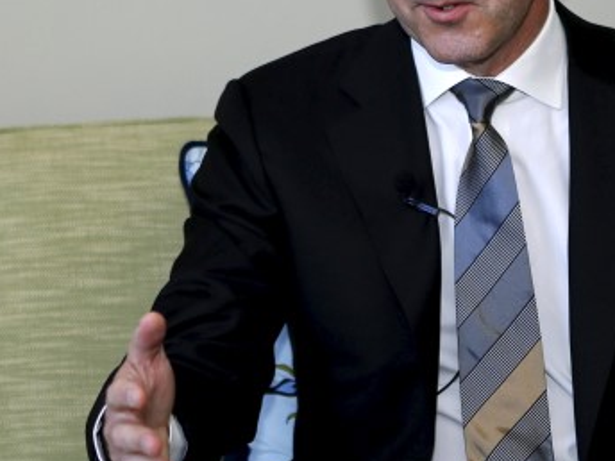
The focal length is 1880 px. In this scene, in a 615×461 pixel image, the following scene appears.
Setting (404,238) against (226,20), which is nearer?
(404,238)

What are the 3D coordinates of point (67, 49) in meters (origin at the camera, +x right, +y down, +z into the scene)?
(-0.34, -0.26, 2.68)

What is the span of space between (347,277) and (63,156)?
52 cm

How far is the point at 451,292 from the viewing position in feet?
6.52

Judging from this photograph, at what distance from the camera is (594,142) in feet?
6.64

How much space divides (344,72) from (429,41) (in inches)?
5.6

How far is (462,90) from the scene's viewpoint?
2048 mm

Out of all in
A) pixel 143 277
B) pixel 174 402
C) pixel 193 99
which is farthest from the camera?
pixel 193 99

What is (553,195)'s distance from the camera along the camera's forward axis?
2.02 metres

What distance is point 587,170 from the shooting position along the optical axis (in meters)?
2.01

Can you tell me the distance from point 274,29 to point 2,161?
59 centimetres

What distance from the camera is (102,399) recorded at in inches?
69.5

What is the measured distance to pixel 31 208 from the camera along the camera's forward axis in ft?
7.62

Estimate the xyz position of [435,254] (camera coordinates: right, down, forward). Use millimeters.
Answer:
(134, 25, 1972)

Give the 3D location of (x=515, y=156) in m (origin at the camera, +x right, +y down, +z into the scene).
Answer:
(0.23, -0.08, 2.04)

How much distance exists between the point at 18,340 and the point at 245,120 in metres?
0.43

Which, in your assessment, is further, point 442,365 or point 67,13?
point 67,13

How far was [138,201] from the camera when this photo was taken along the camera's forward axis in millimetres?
2348

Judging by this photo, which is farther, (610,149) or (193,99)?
(193,99)

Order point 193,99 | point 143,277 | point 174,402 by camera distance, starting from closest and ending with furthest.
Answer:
point 174,402
point 143,277
point 193,99

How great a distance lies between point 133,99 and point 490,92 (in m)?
0.82

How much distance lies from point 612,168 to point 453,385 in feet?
0.95

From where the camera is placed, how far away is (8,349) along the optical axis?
7.53ft
